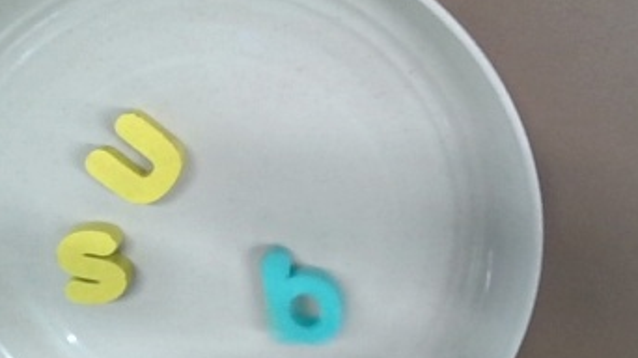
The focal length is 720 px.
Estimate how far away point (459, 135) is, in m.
0.219
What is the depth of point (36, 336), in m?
0.232
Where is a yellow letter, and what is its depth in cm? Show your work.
Position in the image: (88, 252)
Endpoints: (86, 222), (103, 302)
Span in pixels = sqrt((103 - 86)^2 + (302 - 222)^2) = 82 px
Real span ≈ 2.6 cm
Depth = focal length * real span / span in pixels = 720 * 2.6 / 82 = 22.8 cm
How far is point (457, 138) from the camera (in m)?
0.220
